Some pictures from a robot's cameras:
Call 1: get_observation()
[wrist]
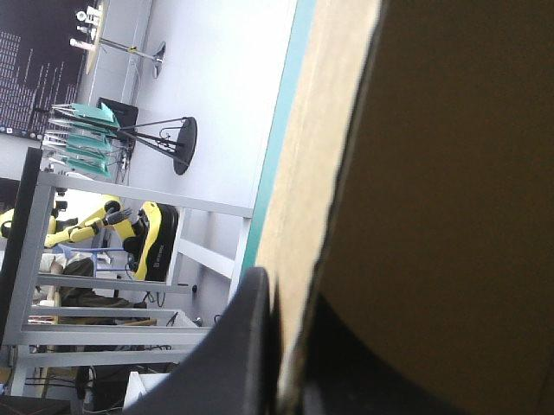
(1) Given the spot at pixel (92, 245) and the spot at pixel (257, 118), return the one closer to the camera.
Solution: spot at pixel (257, 118)
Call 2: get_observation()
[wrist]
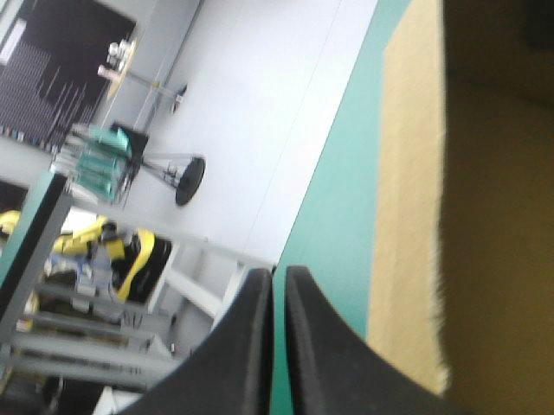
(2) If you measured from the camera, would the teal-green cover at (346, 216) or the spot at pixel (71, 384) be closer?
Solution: teal-green cover at (346, 216)
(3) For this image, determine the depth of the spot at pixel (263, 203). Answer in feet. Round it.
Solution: 8
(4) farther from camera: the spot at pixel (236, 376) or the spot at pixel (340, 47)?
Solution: spot at pixel (340, 47)
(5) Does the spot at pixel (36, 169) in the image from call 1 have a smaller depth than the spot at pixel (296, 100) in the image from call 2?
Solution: yes
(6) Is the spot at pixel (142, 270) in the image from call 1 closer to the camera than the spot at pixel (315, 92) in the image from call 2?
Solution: no
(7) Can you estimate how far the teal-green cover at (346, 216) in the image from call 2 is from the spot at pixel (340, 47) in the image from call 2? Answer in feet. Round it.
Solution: 7
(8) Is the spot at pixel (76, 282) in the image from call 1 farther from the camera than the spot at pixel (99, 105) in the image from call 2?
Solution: no
